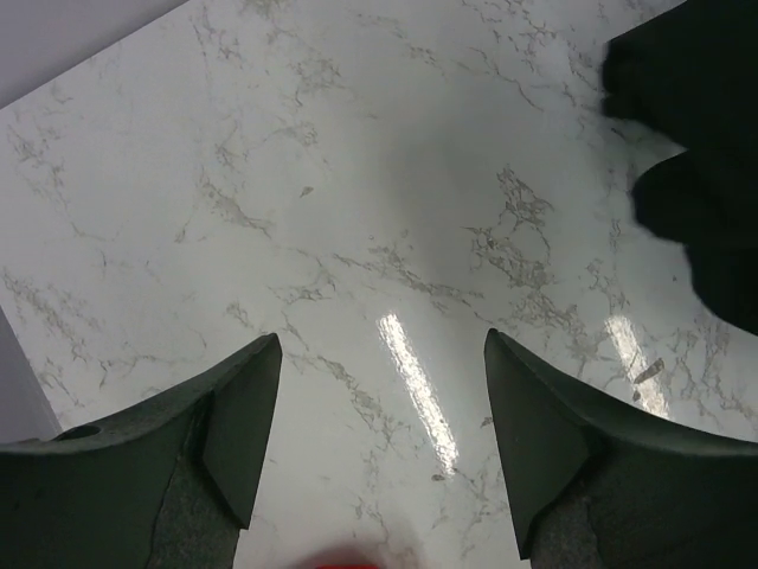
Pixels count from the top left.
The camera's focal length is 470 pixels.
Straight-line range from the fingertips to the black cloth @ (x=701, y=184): twenty-six centimetres.
